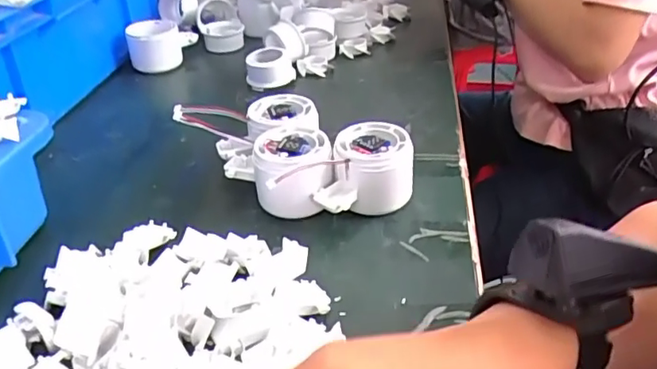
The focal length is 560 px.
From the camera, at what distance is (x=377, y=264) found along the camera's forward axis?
1.240 feet

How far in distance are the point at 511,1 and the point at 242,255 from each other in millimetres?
498

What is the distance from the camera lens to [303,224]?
421mm

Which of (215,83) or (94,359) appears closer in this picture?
(94,359)

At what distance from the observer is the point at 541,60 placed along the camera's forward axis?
0.79m

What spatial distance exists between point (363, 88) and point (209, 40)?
0.21 m

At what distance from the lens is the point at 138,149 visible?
531 millimetres

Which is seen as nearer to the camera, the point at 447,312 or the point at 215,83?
the point at 447,312

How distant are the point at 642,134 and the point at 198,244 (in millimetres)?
576

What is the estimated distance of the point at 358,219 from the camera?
418 millimetres

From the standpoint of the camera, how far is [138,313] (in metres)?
0.33

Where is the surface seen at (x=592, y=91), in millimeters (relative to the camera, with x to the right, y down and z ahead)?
(345, -121, 717)

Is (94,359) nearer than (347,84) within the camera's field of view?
Yes

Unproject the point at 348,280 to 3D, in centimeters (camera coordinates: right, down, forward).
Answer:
(1.3, 6.2, 36.7)

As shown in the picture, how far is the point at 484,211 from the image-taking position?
72.8 cm

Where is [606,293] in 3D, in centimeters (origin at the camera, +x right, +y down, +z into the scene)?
(11.6, 4.5, 23.1)

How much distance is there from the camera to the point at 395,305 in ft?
1.13

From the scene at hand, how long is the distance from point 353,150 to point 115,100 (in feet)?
1.06

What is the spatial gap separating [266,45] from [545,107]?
1.308 ft

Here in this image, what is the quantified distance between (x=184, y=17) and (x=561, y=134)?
52.7 cm

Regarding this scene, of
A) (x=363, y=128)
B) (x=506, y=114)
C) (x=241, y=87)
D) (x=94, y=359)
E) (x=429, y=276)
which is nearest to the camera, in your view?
(x=94, y=359)

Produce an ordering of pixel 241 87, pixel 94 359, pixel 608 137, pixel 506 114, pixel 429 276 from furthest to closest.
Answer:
pixel 506 114
pixel 608 137
pixel 241 87
pixel 429 276
pixel 94 359

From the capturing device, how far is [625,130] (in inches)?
28.34
